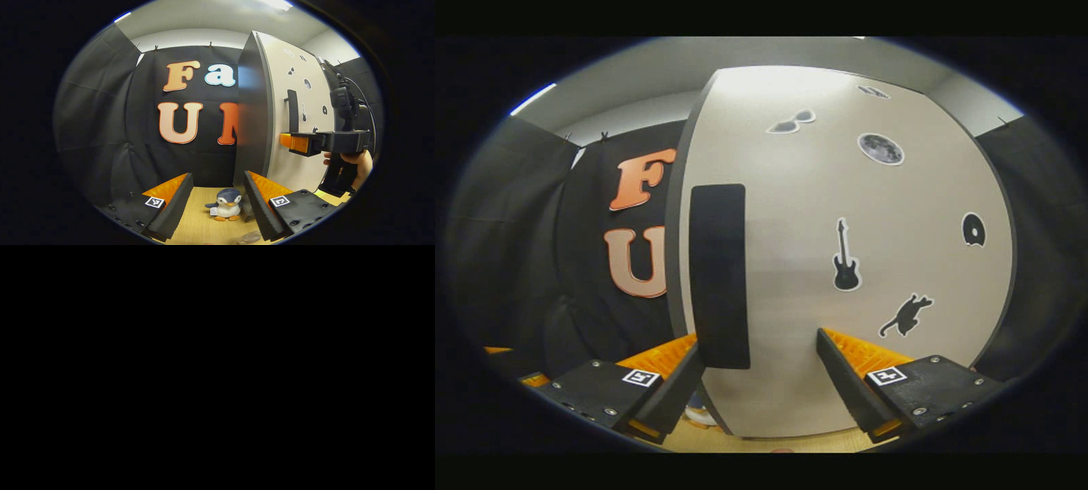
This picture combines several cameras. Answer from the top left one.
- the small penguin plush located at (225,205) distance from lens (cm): 33
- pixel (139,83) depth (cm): 67
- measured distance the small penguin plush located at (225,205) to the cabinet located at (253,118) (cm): 40
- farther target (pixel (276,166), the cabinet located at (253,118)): cabinet located at (253,118)
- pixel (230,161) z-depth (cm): 70
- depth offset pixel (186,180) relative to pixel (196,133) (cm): -59
